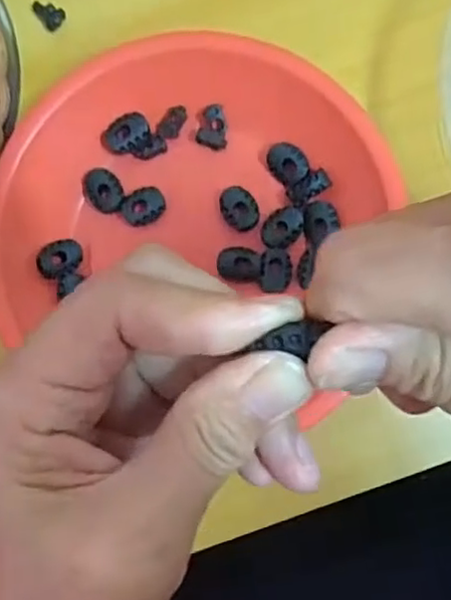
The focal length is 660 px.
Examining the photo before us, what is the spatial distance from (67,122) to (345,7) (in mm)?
153

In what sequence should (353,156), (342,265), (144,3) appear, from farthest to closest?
1. (144,3)
2. (353,156)
3. (342,265)

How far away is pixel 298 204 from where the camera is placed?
0.333 metres

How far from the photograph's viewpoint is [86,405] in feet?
0.521

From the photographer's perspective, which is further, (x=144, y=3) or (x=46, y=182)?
(x=144, y=3)

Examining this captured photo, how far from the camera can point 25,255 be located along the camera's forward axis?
32.7cm

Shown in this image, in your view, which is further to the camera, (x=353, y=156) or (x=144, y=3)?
(x=144, y=3)

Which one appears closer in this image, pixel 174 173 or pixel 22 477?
pixel 22 477

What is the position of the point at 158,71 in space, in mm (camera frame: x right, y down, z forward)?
(-33, -112, 333)

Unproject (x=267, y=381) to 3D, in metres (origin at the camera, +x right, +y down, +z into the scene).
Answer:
(0.010, 0.020, 0.159)

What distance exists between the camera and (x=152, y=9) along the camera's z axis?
36.4 cm

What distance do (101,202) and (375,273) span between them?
8.48 inches

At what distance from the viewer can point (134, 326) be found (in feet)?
0.502

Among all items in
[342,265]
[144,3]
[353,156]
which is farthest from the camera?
[144,3]

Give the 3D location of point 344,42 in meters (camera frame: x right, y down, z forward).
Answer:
(0.061, -0.131, 0.349)

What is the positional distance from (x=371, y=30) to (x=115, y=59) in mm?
130

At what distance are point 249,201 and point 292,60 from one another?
0.069 m

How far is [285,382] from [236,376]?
1.2 cm

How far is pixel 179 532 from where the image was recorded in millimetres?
155

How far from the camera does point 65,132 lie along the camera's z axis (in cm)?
33.0

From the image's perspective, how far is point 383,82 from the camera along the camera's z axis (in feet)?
1.126

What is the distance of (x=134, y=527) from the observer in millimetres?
150

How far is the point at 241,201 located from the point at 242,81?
0.191ft
